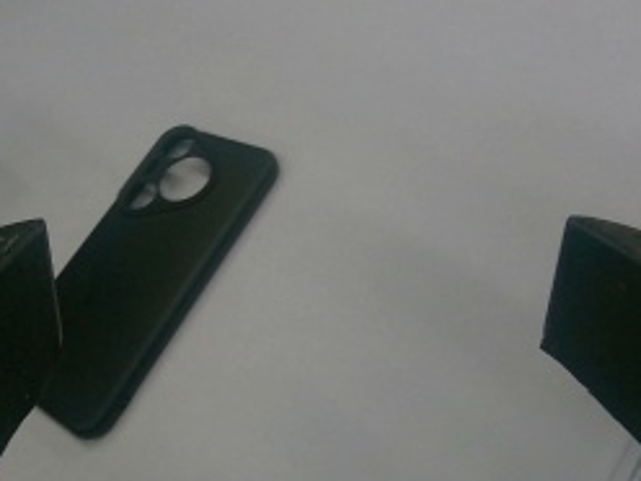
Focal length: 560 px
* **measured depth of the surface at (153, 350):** 10 inches.
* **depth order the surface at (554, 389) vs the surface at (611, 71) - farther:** The surface at (611, 71).
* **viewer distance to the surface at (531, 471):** 8 inches.
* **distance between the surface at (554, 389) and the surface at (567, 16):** 8 inches.
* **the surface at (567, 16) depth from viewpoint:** 12 inches.
